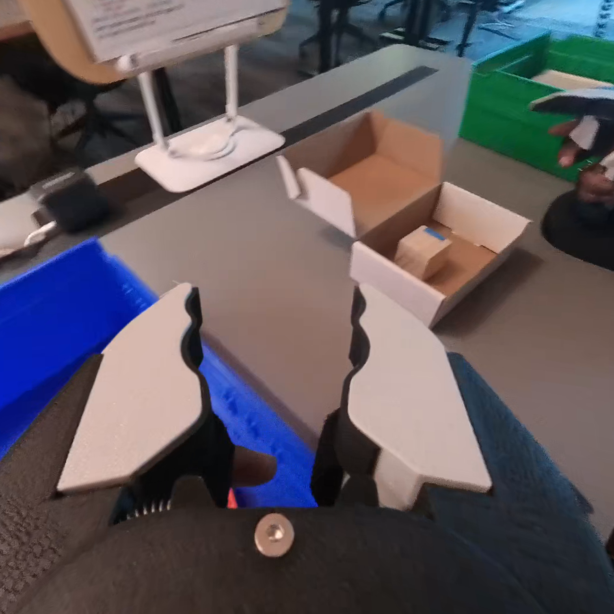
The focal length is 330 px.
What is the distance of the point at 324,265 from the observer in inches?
15.63

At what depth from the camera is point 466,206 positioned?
40.2 cm

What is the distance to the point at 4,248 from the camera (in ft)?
1.344

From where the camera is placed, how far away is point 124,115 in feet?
6.482

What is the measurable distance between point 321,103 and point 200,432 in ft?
2.448

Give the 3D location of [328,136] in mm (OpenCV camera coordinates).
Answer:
(23, -203, 394)

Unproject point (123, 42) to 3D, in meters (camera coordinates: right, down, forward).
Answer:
(-0.220, -0.314, 0.371)

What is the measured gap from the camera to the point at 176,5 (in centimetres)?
39.1

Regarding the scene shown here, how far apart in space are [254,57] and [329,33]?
0.909m

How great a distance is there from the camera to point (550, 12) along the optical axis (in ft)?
11.015

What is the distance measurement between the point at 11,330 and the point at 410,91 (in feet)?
2.564

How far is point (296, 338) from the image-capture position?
33.5 centimetres

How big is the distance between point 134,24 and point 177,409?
49.9cm

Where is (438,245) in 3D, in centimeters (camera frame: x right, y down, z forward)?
(13.5, -6.5, 35.9)

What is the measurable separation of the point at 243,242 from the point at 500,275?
0.305 meters

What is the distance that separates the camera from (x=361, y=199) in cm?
38.8

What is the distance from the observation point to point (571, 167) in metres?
0.487

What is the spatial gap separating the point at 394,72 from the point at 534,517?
909 millimetres
